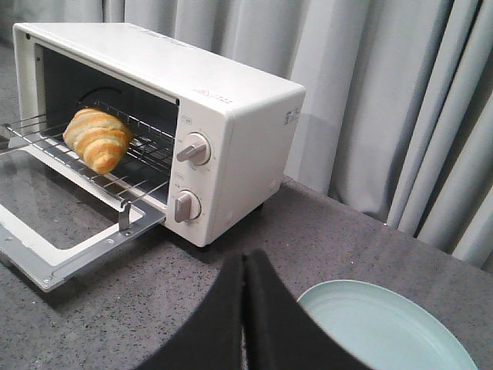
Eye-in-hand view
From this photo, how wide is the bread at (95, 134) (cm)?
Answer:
About 8.3 cm.
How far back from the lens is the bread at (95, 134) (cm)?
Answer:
48.2 cm.
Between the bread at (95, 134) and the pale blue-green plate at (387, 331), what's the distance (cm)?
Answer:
Approximately 42.6 cm.
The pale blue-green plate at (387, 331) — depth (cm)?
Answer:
43.5 cm or so.
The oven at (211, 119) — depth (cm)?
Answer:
It's about 39.6 cm away.
